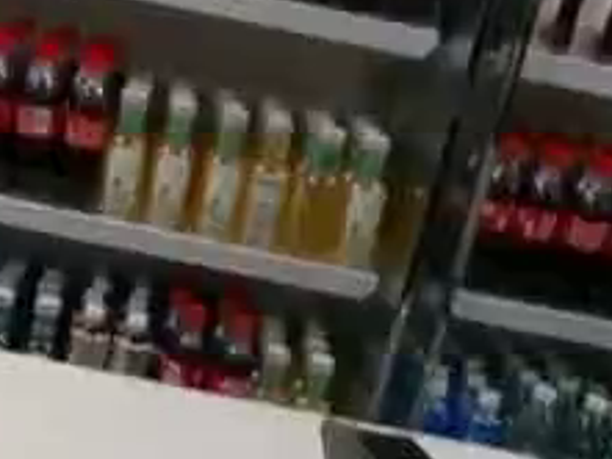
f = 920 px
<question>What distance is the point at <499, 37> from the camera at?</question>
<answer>Roughly 4.1 feet</answer>
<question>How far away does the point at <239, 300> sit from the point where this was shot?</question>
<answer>Roughly 4.9 feet</answer>
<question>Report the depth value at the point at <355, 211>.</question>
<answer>Roughly 4.6 feet</answer>
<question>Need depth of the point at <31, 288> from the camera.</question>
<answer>Roughly 4.7 feet</answer>
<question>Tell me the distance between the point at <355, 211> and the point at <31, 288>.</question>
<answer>Roughly 1.7 feet</answer>
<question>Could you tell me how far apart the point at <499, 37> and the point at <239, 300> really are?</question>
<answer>Roughly 1.8 feet</answer>
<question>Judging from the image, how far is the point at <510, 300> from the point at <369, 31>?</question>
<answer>Roughly 1.5 feet</answer>
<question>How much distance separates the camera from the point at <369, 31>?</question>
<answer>Roughly 4.4 feet</answer>
